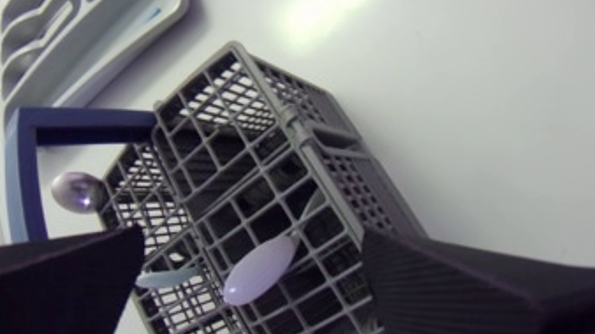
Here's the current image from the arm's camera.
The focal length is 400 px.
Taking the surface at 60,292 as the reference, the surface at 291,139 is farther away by 111 mm.
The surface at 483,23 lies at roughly 242 mm from the camera.
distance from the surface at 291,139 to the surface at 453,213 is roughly 141 mm
